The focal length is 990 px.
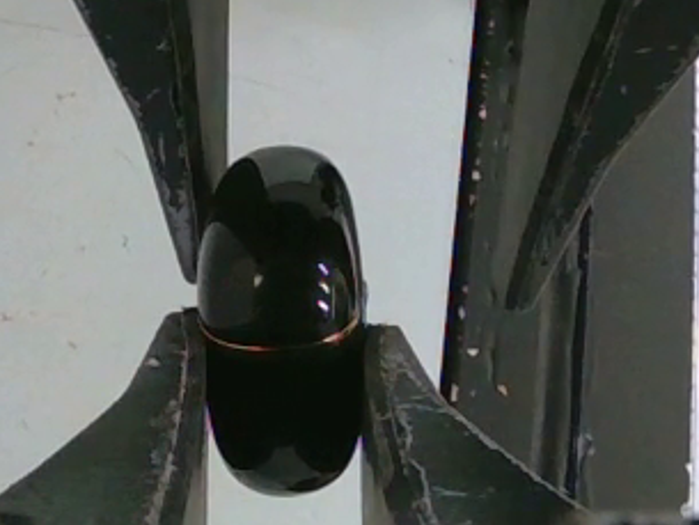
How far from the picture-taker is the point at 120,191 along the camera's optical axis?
0.416 m

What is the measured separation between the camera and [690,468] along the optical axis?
46.2cm

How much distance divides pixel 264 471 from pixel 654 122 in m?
0.414

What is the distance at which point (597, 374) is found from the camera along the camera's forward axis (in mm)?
459

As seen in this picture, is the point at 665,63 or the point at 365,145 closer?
the point at 665,63

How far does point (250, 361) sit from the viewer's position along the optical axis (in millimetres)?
128

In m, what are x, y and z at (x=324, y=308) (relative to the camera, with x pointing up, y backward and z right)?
(-0.006, -0.129, -0.003)

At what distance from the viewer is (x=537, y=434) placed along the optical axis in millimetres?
444

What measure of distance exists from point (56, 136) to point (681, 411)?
30.9cm

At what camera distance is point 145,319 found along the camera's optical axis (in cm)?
40.7

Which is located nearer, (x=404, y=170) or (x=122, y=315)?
(x=122, y=315)

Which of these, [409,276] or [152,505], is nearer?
[152,505]

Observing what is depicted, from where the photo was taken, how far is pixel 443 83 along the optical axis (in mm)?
476

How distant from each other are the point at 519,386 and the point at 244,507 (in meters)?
0.134

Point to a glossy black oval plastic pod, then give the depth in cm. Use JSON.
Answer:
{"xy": [280, 322], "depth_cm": 12.7}

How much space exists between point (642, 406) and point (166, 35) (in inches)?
15.02

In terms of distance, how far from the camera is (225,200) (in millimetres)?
140

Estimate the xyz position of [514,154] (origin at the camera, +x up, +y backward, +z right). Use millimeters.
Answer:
(18, -161, 27)
